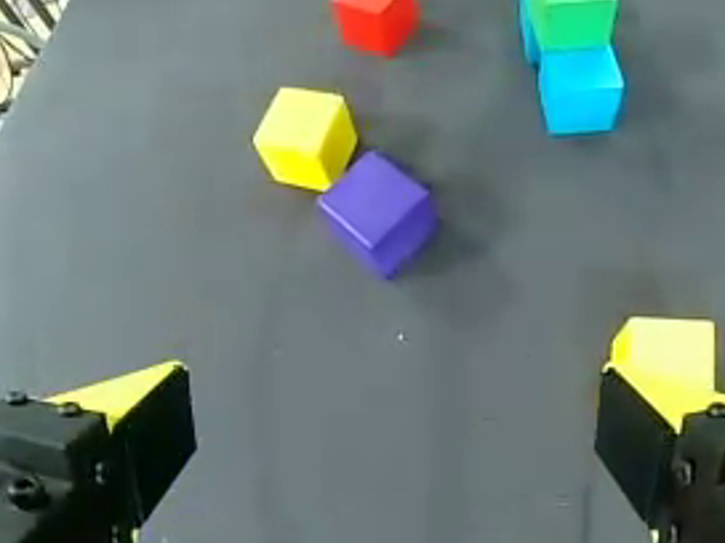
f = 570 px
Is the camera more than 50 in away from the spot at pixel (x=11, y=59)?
yes

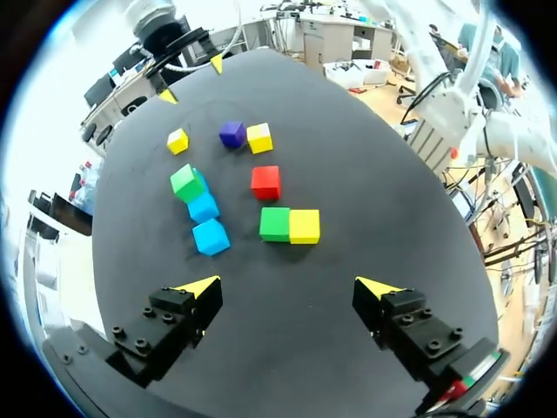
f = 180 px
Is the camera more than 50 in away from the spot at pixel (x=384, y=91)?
yes

